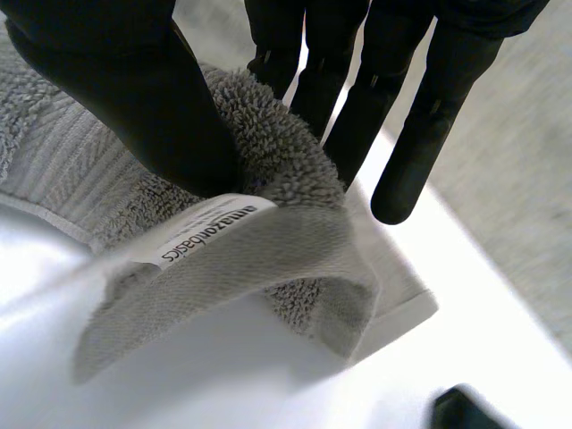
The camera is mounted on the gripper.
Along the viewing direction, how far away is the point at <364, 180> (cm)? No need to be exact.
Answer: 43
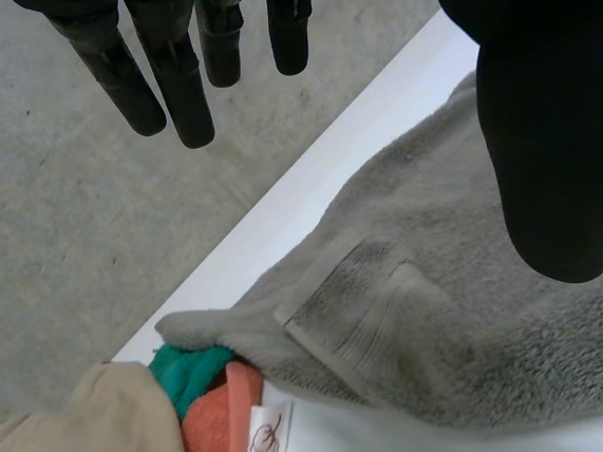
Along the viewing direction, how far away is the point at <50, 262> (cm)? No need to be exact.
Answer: 57
